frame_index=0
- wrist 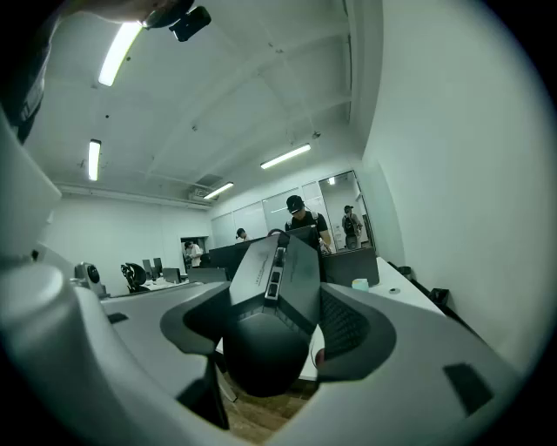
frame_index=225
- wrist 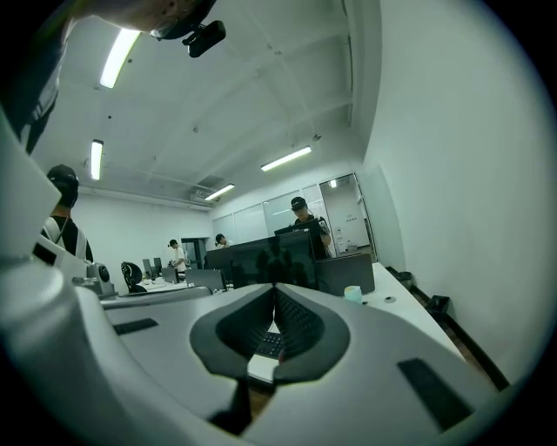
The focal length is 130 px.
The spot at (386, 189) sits 1.8 metres from the camera.
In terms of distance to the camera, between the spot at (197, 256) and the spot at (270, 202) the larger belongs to the spot at (197, 256).
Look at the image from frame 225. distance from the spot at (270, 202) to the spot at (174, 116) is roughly 2.9 metres
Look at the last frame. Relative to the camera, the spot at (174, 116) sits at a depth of 1.5 metres.
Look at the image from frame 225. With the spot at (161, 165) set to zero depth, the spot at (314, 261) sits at -1.9 metres.
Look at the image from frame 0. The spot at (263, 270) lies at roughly 0.1 metres from the camera.
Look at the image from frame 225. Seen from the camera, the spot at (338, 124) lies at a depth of 2.7 metres.
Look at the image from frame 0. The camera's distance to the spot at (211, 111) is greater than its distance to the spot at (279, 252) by 1.7 metres.
